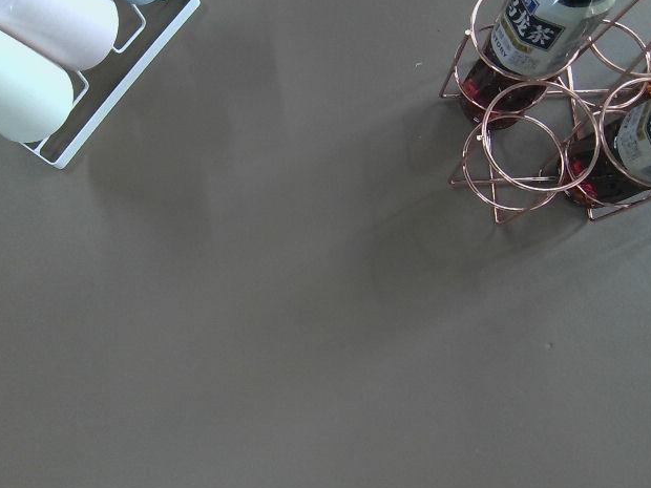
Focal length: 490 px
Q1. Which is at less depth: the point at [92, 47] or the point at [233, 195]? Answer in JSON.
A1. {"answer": "point at [92, 47]"}

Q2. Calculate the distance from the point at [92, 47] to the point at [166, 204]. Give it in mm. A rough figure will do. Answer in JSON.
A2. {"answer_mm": 146}

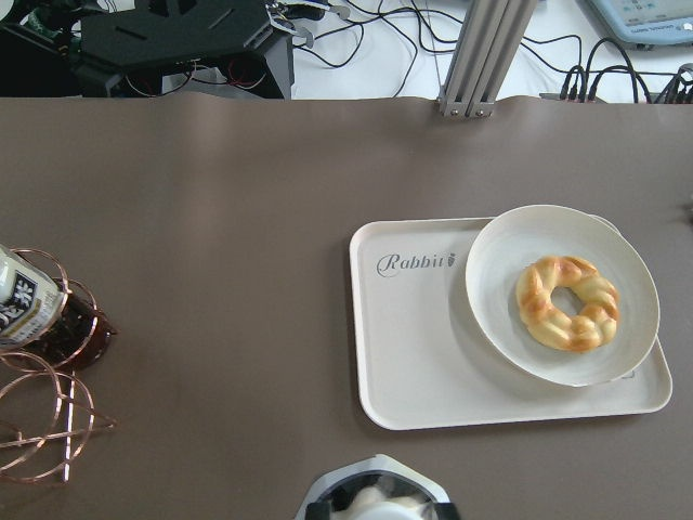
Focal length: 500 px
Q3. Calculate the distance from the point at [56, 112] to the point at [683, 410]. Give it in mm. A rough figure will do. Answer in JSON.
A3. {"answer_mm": 771}

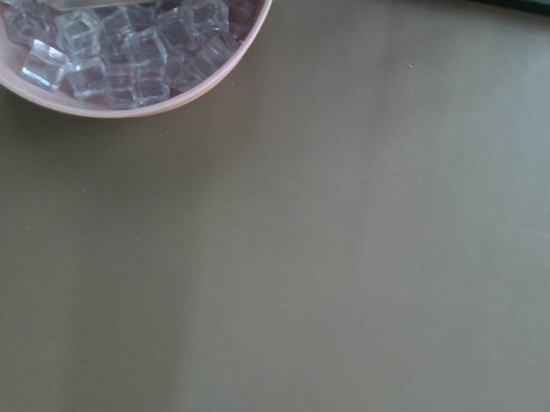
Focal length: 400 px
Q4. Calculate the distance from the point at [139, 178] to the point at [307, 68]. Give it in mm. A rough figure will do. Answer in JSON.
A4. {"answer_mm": 165}

